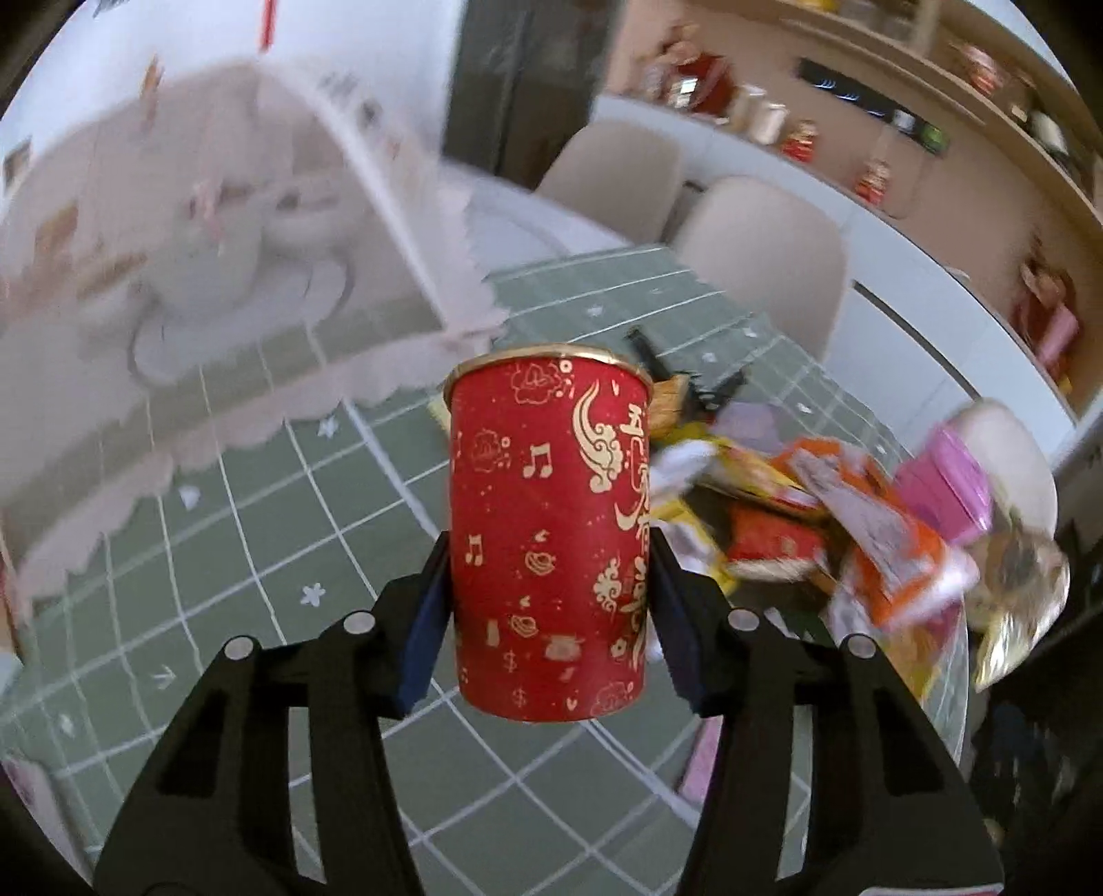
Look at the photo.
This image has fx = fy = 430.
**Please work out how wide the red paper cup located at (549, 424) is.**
4.8cm.

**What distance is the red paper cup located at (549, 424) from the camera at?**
9.2cm.

